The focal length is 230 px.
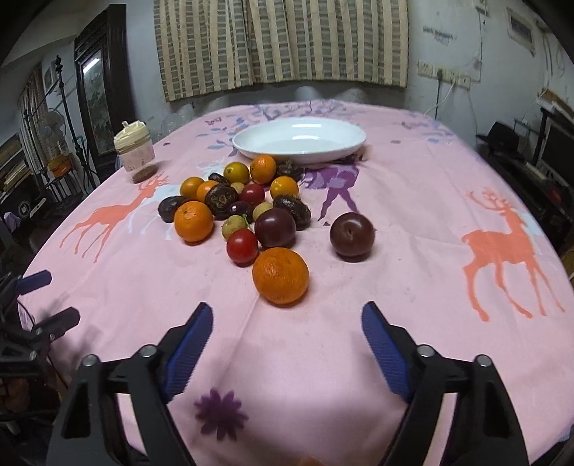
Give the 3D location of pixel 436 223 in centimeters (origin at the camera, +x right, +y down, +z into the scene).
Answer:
(17.6, -1.4, 22.5)

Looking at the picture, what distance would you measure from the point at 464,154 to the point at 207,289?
21.62 inches

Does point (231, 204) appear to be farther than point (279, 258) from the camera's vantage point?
Yes

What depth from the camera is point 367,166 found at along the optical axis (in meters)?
0.341

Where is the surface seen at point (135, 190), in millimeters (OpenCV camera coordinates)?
(-298, -88, 371)

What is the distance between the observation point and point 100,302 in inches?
6.84

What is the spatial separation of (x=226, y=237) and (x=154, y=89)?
163.6 centimetres

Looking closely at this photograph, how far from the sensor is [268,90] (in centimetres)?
110.3

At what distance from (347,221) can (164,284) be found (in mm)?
181

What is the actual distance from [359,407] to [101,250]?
1.155ft

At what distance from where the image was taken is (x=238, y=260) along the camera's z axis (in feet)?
0.646

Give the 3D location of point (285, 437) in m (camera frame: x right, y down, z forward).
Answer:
(-0.001, 0.113, 0.088)

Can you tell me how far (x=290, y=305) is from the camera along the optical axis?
0.551ft

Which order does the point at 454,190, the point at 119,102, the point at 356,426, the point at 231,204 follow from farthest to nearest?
the point at 119,102 > the point at 454,190 > the point at 231,204 > the point at 356,426

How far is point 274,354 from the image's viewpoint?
13.5cm

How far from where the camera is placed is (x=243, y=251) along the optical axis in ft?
0.639

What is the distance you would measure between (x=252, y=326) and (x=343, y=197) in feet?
0.632

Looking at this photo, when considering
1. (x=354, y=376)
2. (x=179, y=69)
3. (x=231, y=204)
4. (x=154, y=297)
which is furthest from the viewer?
(x=179, y=69)

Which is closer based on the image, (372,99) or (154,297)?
(154,297)

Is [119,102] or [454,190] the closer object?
[454,190]

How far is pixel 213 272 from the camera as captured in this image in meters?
0.201

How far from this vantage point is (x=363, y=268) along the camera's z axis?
189 millimetres

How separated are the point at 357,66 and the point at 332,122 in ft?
2.233
